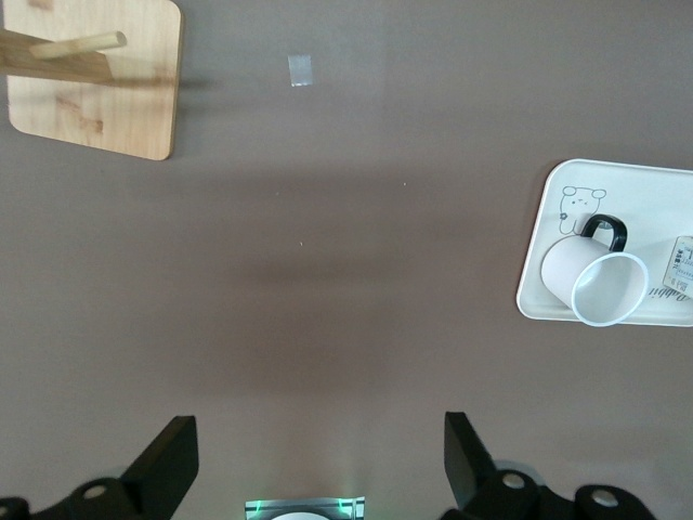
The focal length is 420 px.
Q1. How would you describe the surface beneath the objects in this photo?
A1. A plain, flat, greyish-brown surface

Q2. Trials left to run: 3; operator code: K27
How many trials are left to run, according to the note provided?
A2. There are 3 trials left to run.

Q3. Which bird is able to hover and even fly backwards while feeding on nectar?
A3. The hummingbird

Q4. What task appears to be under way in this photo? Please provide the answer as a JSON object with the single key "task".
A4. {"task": "possibly moving a mug between a tray and a wooden stand"}

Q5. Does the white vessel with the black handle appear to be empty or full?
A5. Empty

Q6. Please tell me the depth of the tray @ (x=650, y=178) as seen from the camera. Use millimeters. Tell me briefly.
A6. Looking through the camera, the tray @ (x=650, y=178) is about 529 millimeters away.

